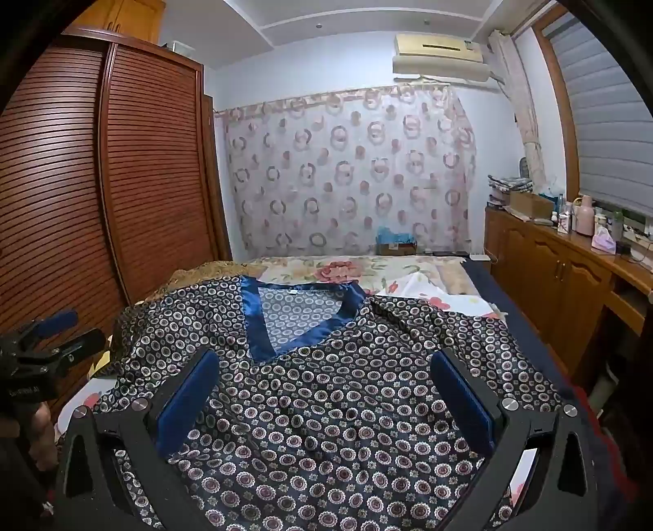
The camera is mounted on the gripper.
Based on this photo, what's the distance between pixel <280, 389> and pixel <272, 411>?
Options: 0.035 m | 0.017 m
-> 0.035 m
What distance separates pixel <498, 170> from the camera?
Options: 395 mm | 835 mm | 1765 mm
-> 1765 mm
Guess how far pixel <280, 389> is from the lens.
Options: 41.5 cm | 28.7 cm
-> 28.7 cm
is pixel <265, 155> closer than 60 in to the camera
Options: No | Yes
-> No
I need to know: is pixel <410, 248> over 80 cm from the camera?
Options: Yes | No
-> Yes
